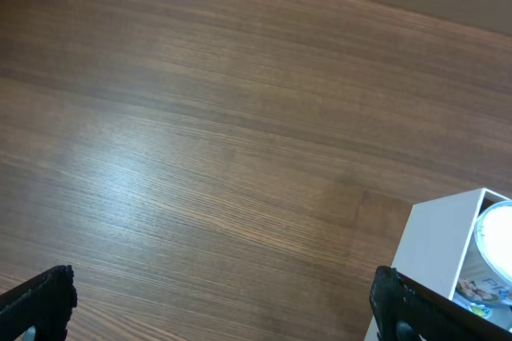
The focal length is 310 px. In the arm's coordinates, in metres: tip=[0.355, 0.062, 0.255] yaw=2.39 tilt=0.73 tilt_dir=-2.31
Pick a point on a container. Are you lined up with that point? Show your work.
Container: at (494, 276)
Spot straight below the gripper: (224, 265)
Error right in the picture: about 0.217 m
Error up in the picture: about -0.005 m
Picture right, in the arm's axes = (cos(yaw), sin(yaw)) = (cos(2.39), sin(2.39)) = (-0.731, 0.683)
Picture up, in the arm's axes = (-sin(yaw), cos(yaw)) = (-0.683, -0.731)
Move = error right * picture right + error up * picture up = 0.217 * (-0.731, 0.683) + (-0.005) * (-0.683, -0.731) = (-0.155, 0.152) m
Goal = tip + move = (0.355, 0.062) + (-0.155, 0.152) = (0.200, 0.214) m
Distance to move = sqrt((-0.155)^2 + 0.152^2) = 0.217 m
Lined up (within 0.02 m)? 0.217 >= 0.02, so no
